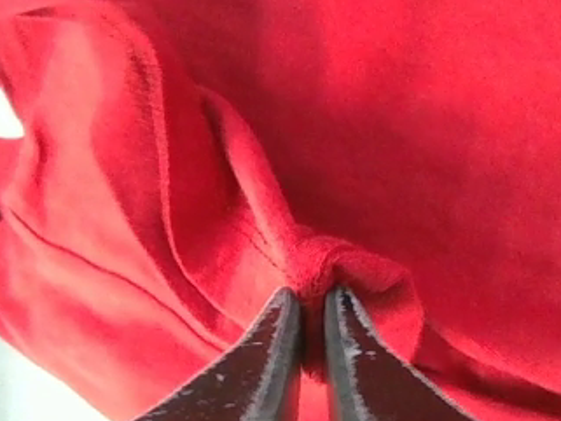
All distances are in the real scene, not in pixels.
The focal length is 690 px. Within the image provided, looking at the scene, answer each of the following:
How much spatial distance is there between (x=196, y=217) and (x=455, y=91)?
0.251ft

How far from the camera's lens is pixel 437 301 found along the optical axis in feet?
0.604

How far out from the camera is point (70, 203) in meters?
0.276

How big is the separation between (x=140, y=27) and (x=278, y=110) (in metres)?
0.053

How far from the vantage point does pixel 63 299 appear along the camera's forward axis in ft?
0.972

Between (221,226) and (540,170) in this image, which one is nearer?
(540,170)

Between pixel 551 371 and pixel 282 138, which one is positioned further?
pixel 282 138

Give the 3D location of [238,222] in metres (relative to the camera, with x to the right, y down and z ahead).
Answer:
(-0.011, 0.003, 0.189)

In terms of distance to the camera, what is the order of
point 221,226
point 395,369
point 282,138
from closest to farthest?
1. point 395,369
2. point 221,226
3. point 282,138

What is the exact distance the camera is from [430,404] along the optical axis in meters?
0.084

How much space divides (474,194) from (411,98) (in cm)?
3.1

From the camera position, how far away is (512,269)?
6.78 inches

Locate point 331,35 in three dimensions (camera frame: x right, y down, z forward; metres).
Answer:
(0.015, -0.051, 0.199)

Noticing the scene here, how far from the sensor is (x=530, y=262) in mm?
169

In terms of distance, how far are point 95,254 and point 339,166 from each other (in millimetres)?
115

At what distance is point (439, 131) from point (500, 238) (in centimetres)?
3.2

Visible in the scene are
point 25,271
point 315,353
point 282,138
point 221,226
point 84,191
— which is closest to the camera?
point 315,353

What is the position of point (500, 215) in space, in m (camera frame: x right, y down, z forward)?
(0.057, 0.001, 0.172)

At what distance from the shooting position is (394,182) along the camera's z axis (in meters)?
0.192

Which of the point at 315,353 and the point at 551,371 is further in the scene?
the point at 551,371

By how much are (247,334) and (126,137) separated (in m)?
0.109

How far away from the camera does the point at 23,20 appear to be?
0.285 m

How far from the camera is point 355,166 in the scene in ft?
0.657
